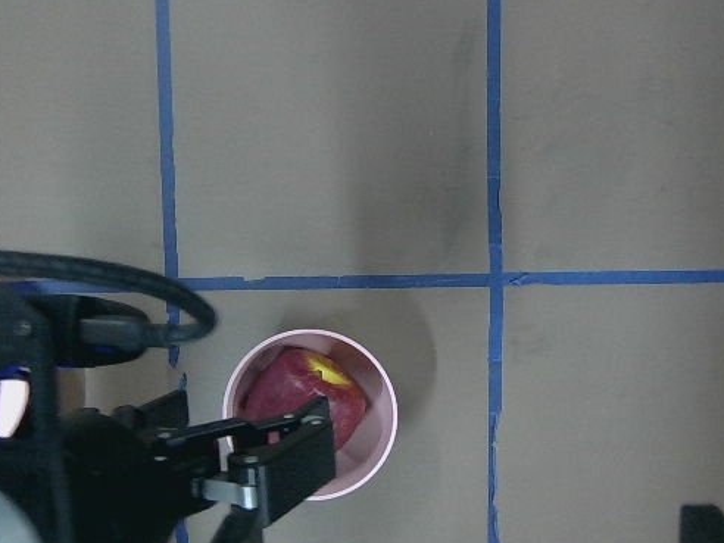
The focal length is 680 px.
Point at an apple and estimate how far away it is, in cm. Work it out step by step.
Position in the image: (300, 375)
Opposite edges: (257, 377), (362, 413)
Apparent size = √((362 − 257)² + (413 − 377)²) = 111 px
Actual size ≈ 8.0 cm
Depth = focal length × actual size / apparent size = 680 × 8.0 / 111 = 49.0 cm
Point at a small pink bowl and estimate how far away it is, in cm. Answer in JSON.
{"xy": [362, 453], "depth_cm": 52.1}
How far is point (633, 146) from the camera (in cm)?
50.0
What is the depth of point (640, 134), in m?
0.499
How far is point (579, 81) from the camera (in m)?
0.496
